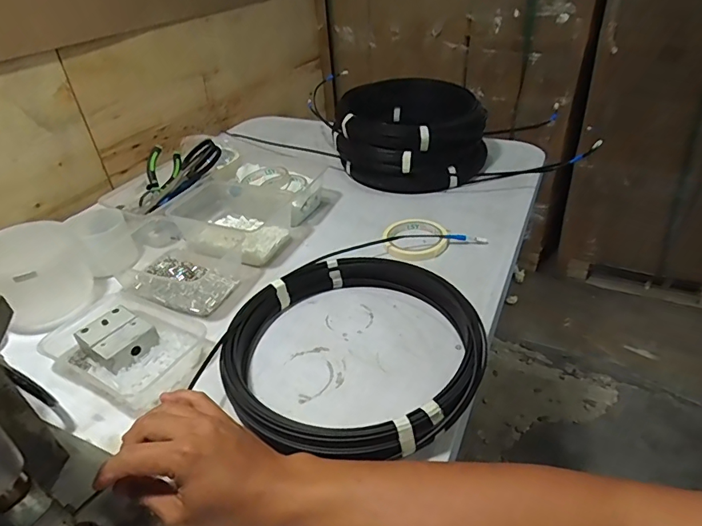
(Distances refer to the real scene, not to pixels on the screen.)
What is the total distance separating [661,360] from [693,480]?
377 mm

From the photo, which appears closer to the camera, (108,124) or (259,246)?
(259,246)

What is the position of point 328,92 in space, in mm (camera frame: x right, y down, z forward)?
(-83, -641, 1695)

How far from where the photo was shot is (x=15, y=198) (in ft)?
2.751

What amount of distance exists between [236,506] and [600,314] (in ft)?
4.894

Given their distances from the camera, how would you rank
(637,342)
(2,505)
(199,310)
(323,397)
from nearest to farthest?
1. (2,505)
2. (323,397)
3. (199,310)
4. (637,342)

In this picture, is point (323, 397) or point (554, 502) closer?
point (554, 502)

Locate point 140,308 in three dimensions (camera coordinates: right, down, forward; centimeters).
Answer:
(-27.9, 6.0, 59.5)

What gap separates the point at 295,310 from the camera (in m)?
0.582

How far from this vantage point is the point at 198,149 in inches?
30.34

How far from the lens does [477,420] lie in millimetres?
1228

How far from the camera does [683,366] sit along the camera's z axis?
51.77 inches

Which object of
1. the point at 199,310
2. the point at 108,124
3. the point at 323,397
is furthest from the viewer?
the point at 108,124

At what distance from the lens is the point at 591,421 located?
119.3 cm

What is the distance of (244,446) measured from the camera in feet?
1.163

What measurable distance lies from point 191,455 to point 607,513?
0.283 meters

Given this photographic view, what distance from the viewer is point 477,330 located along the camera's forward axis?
0.453m

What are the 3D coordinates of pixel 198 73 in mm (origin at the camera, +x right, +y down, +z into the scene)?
(-392, -488, 1157)

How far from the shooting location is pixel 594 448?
1136 millimetres

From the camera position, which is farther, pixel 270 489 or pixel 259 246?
pixel 259 246

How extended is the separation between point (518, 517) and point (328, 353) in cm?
26.7

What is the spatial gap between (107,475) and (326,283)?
33.5 cm

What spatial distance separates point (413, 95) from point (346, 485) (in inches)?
29.77
